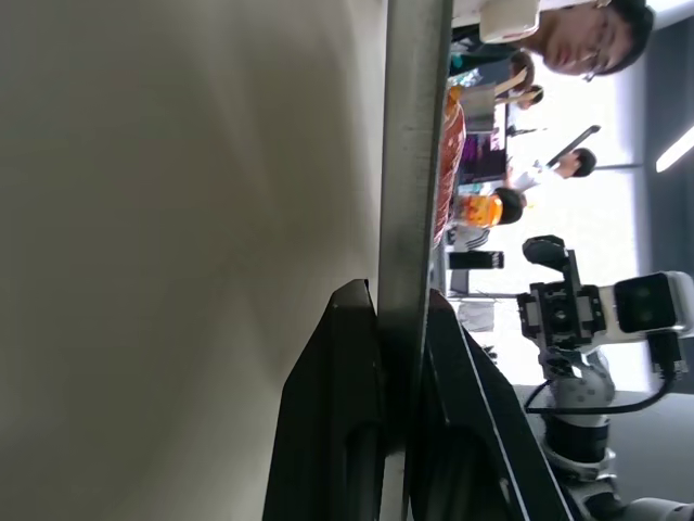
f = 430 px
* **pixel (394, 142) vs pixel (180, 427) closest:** pixel (394, 142)
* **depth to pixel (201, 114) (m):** 0.088
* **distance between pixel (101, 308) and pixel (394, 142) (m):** 0.052
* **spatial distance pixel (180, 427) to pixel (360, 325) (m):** 0.041
